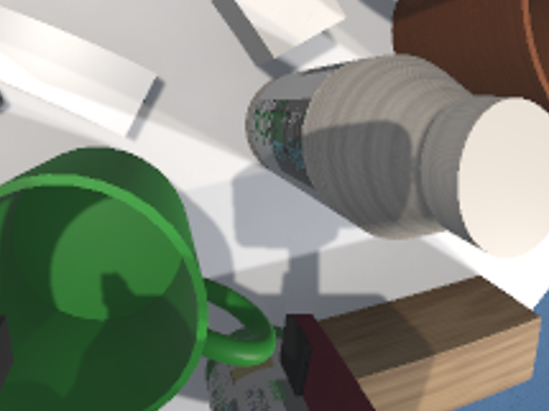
Which has more distance from the camera: the spot at 54,72 or the bottle located at 381,146?
1) the bottle located at 381,146
2) the spot at 54,72
2

Which has more distance from the camera: the block located at 52,65 or the spot at 205,220?
1) the spot at 205,220
2) the block located at 52,65
1

Which has more distance from the camera: the mug located at 88,292 or the spot at 473,3?
1) the mug located at 88,292
2) the spot at 473,3
1

Which has more distance from the camera: the spot at 62,274 or the spot at 519,394?
1) the spot at 62,274
2) the spot at 519,394
2

Work out how far the spot at 1,151 is from the camera's viewpoint.
1) 897 mm
2) 412 mm
3) 1952 mm
4) 189 mm
4

Is the camera more than 400 mm away from the spot at 445,31?
1) Yes
2) No
2

